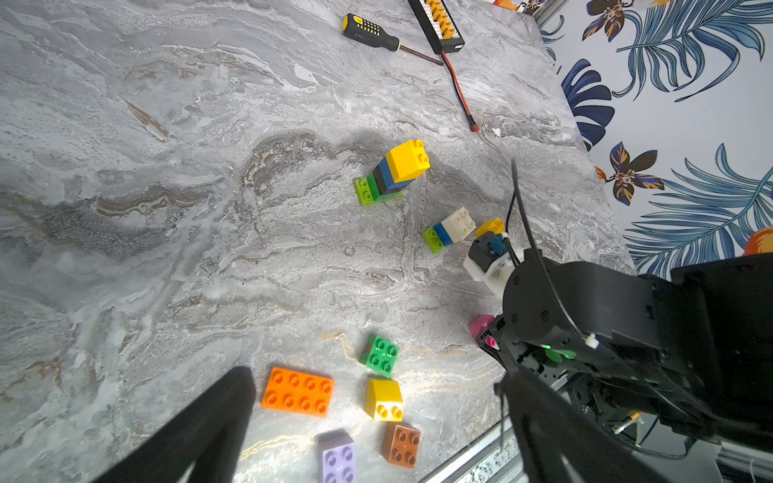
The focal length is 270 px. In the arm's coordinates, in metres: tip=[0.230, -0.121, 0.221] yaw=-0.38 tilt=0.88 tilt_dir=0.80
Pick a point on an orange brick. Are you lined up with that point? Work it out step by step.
Orange brick: pixel (299, 393)
Going straight down, the gripper lands at: (294, 344)
Gap right in the picture ≈ 0.006 m
Gap up in the picture ≈ -0.040 m
Picture right, in the arm's axes = (cos(yaw), sin(yaw)) = (cos(-0.38), sin(-0.38)) = (0.929, -0.371)
Picture up, in the arm's axes = (-sin(yaw), cos(yaw)) = (0.371, 0.929)
Move = gap right * picture right + gap up * picture up = 0.006 * (0.929, -0.371) + (-0.040) * (0.371, 0.929) = (-0.009, -0.039) m
New position = tip + move = (0.230, -0.121) + (-0.009, -0.039) = (0.221, -0.160) m
Length of the move = sqrt((-0.009)^2 + (-0.039)^2) = 0.040 m
Lined up (within 0.02 m)? 0.040 >= 0.02, so no
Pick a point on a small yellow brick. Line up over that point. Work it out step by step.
Small yellow brick: pixel (497, 222)
Going straight down, the gripper lands at: (294, 344)
Gap right in the picture ≈ 0.283 m
Gap up in the picture ≈ 0.159 m
Picture right, in the arm's axes = (cos(yaw), sin(yaw)) = (cos(-0.38), sin(-0.38)) = (0.929, -0.371)
Picture up, in the arm's axes = (-sin(yaw), cos(yaw)) = (0.371, 0.929)
Move = gap right * picture right + gap up * picture up = 0.283 * (0.929, -0.371) + 0.159 * (0.371, 0.929) = (0.322, 0.043) m
New position = tip + move = (0.230, -0.121) + (0.322, 0.043) = (0.552, -0.078) m
Length of the move = sqrt(0.322^2 + 0.043^2) = 0.325 m
Lined up to begin with (within 0.02 m)? 0.325 >= 0.02, so no
